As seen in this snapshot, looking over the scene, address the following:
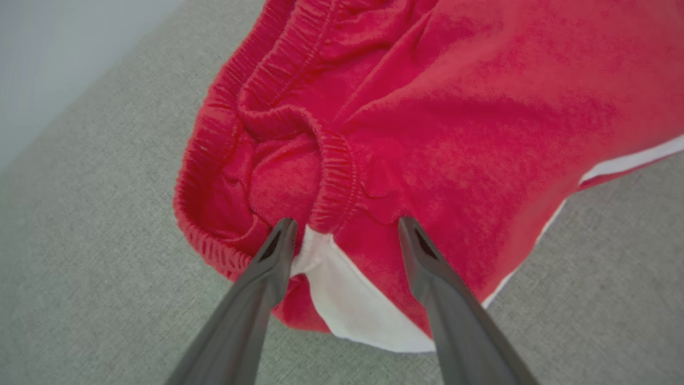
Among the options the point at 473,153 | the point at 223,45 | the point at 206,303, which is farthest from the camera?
the point at 223,45

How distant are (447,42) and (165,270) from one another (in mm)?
172

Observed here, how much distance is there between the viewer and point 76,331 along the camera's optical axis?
130 millimetres

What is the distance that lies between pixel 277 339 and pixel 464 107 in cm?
12.9

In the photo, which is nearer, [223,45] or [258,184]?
[258,184]

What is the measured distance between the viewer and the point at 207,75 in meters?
0.163

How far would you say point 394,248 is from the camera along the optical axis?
109 millimetres

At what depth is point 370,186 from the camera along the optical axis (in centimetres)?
11.1

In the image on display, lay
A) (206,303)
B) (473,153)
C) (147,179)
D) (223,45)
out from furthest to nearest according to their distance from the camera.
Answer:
1. (223,45)
2. (147,179)
3. (206,303)
4. (473,153)

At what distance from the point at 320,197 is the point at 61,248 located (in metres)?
0.163

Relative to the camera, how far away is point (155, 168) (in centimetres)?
14.9

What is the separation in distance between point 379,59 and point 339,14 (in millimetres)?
31

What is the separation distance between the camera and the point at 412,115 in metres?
0.109

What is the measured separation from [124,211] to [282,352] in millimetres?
118

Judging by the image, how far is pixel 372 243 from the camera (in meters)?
0.110

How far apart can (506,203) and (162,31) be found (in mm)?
256

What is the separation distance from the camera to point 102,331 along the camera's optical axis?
0.128 meters

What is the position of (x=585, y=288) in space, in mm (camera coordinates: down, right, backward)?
(37, 110, -113)

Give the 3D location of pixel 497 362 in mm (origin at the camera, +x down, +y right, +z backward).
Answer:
(33, 33, -54)

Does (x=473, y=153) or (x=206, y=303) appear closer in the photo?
(x=473, y=153)

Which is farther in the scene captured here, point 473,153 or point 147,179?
point 147,179

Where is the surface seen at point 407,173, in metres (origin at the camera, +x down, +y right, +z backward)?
(-0.013, 0.028, -0.110)

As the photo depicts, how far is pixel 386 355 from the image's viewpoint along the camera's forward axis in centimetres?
11.2
